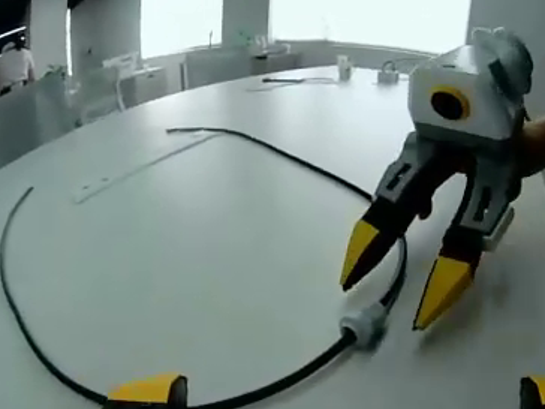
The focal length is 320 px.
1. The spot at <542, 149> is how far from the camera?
About 0.195 m.
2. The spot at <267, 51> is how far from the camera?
About 2.638 m.
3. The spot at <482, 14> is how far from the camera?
About 1.561 m.
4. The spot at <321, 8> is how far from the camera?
About 2.400 m.
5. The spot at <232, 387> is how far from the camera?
About 0.167 m.
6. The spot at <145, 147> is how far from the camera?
About 0.593 m.
